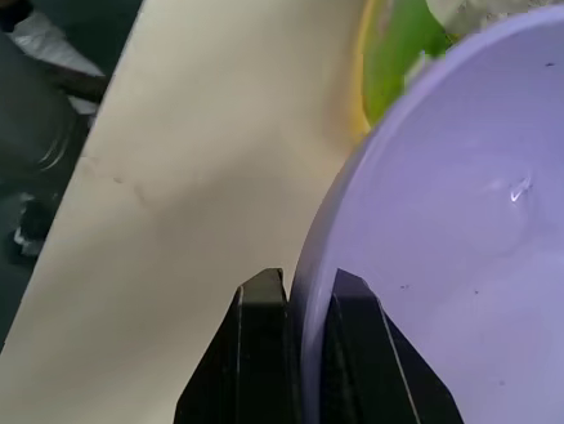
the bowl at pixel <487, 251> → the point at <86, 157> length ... 17.9 cm
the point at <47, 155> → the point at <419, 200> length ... 34.0 cm
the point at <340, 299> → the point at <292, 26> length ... 22.8 cm
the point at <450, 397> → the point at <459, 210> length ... 7.1 cm
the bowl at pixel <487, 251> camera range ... 13.0 cm
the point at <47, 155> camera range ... 38.5 cm
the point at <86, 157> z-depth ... 23.3 cm
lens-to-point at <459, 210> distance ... 12.6 cm
